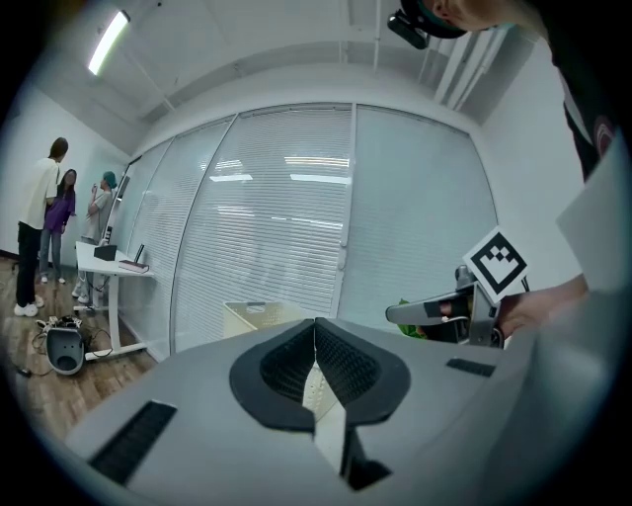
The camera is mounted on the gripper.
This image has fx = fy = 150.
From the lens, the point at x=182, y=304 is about 772 millimeters away.
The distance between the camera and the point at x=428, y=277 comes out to 642 millimeters.
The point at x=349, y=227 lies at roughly 728 millimeters from the camera.
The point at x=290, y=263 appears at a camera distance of 731 millimeters.
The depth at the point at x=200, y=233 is 836 millimeters.
